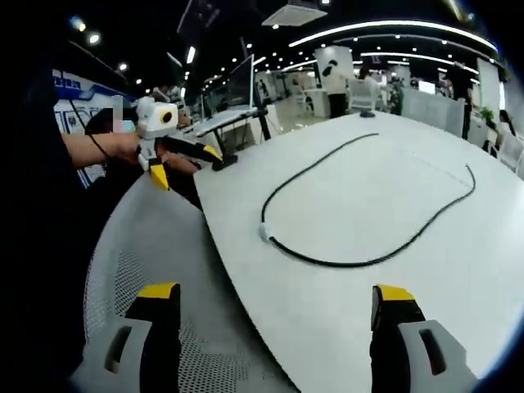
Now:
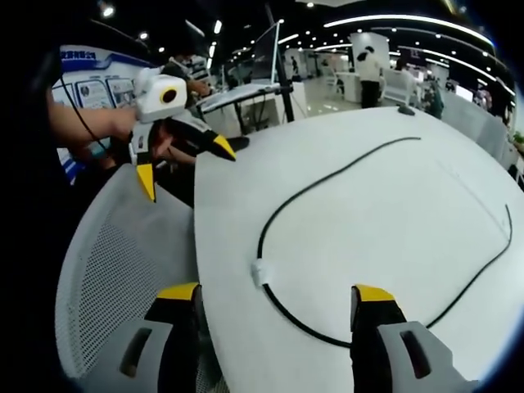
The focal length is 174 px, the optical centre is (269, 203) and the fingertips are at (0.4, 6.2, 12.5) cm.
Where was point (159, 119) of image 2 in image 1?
[158, 137]
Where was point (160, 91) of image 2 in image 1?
[160, 113]
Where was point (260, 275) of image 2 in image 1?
[266, 232]
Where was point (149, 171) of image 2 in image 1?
[161, 169]
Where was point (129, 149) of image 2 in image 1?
[139, 159]
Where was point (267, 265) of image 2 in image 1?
[270, 224]
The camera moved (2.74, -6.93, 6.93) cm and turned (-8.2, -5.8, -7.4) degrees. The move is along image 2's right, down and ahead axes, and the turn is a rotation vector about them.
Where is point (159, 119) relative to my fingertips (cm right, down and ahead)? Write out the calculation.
Same point in image 1: (158, 137)
Lens distortion: too large to triangulate
Depth by eye ≈ 20.4 cm
Right of the camera ≈ -16.9 cm
Down from the camera ≈ -12.8 cm
From the fingertips = (right, down, depth) - fingertips = (-16.9, -12.8, 20.4) - (0.4, 6.2, 12.5) = (-17.3, -19.0, 7.9) cm
If I closed now, would that point be between the fingertips? no
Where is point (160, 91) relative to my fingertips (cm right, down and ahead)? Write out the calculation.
Same point in image 1: (160, 113)
Lens distortion: too large to triangulate
Depth by eye ≈ 15.8 cm
Right of the camera ≈ -14.2 cm
Down from the camera ≈ -14.7 cm
From the fingertips = (right, down, depth) - fingertips = (-14.2, -14.7, 15.8) - (0.4, 6.2, 12.5) = (-14.6, -20.9, 3.3) cm
If I closed now, would that point be between the fingertips? no
